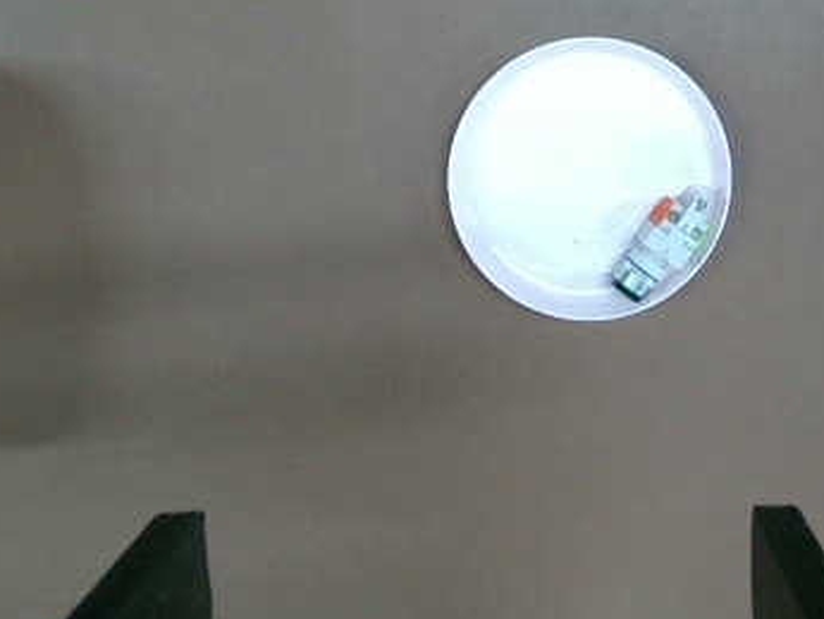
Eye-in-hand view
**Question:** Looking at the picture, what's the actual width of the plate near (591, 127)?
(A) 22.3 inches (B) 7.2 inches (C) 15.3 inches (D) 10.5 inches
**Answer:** B

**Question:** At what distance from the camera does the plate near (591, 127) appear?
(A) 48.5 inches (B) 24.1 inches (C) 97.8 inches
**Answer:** B

